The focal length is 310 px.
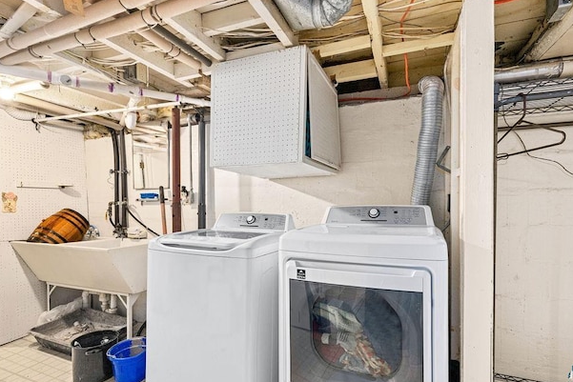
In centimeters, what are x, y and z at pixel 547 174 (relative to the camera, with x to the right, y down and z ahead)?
(181, -11, 215)

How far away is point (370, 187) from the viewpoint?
97.2 inches

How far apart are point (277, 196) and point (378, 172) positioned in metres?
0.88

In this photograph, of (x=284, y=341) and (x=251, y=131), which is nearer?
(x=284, y=341)

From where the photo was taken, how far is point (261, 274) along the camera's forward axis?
1607 mm

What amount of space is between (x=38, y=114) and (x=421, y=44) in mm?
3774

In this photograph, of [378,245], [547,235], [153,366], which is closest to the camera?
[378,245]

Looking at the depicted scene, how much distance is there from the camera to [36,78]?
6.85 ft

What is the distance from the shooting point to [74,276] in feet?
9.69

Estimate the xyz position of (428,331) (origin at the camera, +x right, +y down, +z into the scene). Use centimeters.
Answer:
(55, 55, 121)

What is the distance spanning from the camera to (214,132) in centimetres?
208

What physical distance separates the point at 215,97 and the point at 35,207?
269 cm

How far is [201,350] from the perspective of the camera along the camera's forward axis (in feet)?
5.28

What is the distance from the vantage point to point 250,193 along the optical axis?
2.87 metres

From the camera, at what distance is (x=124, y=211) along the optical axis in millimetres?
3447

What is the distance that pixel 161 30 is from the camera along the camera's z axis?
179 centimetres

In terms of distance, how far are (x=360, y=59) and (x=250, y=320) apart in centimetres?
206

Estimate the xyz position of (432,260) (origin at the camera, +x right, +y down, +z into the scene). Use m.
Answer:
(0.56, 0.27, 1.20)

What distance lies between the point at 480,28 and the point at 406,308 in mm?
1198

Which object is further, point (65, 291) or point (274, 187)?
point (65, 291)

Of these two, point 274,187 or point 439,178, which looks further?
point 274,187

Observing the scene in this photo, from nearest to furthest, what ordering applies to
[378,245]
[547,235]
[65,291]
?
[378,245]
[547,235]
[65,291]

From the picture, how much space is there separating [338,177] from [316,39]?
3.45 ft
